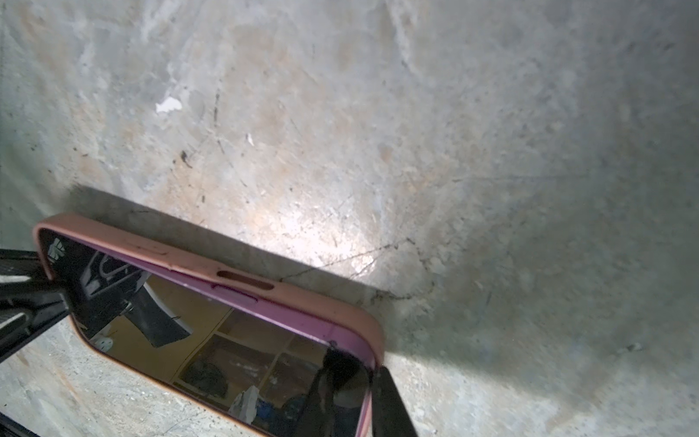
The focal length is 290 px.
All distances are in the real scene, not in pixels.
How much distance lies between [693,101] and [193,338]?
0.161 metres

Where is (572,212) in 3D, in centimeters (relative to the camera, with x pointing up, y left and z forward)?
(0.1, -5.5, 7.2)

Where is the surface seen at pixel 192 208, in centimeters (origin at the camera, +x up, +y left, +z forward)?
(0.3, 5.9, 11.0)

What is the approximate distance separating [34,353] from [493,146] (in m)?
0.295

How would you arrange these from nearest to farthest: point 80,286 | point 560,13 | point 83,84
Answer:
point 560,13 → point 83,84 → point 80,286

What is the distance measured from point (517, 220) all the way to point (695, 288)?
0.139 ft

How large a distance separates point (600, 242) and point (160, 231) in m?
0.148

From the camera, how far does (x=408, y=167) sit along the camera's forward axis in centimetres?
8.1

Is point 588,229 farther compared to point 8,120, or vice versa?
point 8,120

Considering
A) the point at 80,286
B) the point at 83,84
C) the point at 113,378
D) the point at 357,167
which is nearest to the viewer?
the point at 357,167

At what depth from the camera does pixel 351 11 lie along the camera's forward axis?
0.072m

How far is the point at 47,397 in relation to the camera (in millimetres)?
216

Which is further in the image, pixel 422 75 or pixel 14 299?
pixel 14 299

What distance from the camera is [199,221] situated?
11.1 centimetres

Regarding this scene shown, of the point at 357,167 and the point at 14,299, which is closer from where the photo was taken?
the point at 357,167

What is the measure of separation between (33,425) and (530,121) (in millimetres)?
393

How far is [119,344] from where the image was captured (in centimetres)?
13.7

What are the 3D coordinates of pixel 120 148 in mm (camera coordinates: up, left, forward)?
(25, 87, 111)

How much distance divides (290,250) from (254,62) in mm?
56

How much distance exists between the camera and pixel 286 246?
103mm

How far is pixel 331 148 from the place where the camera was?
86 mm

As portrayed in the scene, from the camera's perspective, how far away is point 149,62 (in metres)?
0.094

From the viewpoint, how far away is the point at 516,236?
7.8 cm
